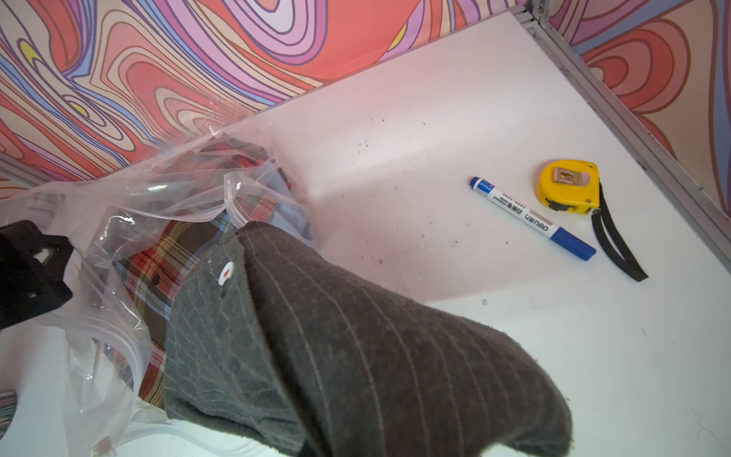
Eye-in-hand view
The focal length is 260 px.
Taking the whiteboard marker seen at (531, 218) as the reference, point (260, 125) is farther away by 256 mm.
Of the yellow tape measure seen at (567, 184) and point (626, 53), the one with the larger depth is point (626, 53).
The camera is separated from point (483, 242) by 318 mm.
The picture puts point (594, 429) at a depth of 223 mm.
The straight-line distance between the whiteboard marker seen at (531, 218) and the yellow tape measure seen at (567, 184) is 52 mm.
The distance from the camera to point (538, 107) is 374 mm.
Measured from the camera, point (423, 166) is 391 mm away.
